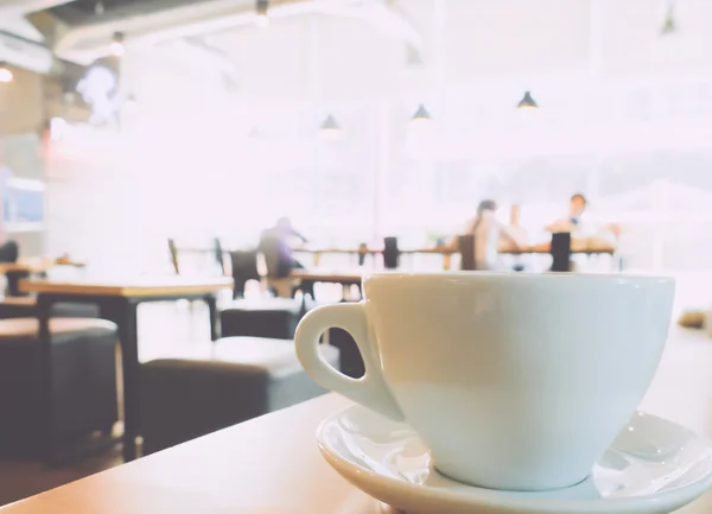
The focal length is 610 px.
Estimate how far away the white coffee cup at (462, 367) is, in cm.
32.2
